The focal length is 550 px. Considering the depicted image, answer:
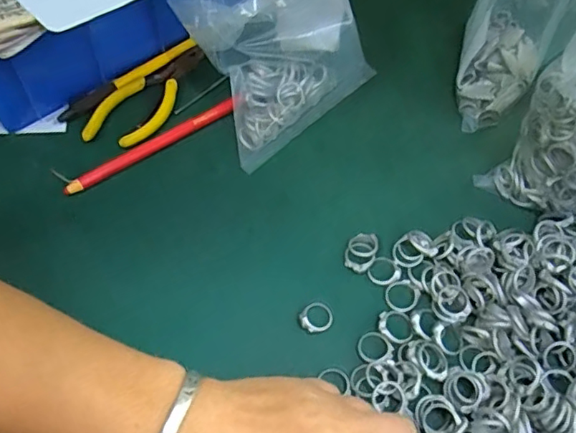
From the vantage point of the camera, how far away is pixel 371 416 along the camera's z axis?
0.261m

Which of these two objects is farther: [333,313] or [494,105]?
[494,105]

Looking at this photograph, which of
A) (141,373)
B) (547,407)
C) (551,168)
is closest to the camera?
(141,373)

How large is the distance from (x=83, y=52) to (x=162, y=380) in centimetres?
27.3

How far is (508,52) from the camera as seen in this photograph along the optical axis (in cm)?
44.5

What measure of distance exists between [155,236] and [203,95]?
12.6 centimetres

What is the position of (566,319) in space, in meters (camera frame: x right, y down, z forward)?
(0.173, 0.064, 0.340)

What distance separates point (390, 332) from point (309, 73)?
21.0 centimetres

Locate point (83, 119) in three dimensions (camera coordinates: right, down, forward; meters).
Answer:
(-0.153, -0.073, 0.410)

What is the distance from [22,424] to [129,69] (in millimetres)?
291

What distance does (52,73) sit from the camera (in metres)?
0.414

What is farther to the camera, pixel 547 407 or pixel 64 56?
pixel 64 56

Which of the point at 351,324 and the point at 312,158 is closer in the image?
the point at 351,324

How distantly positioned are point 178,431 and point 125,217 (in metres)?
0.185

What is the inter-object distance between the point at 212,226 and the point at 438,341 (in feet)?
0.544

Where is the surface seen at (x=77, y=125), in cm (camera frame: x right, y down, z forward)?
(-15.7, -6.8, 40.8)

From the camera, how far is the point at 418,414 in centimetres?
31.4

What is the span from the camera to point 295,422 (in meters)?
0.244

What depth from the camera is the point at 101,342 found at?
0.258m

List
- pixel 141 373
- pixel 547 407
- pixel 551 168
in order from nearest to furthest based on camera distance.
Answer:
pixel 141 373, pixel 547 407, pixel 551 168

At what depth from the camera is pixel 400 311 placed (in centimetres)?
35.0

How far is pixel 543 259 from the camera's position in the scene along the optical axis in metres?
0.347

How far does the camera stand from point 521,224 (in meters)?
0.391
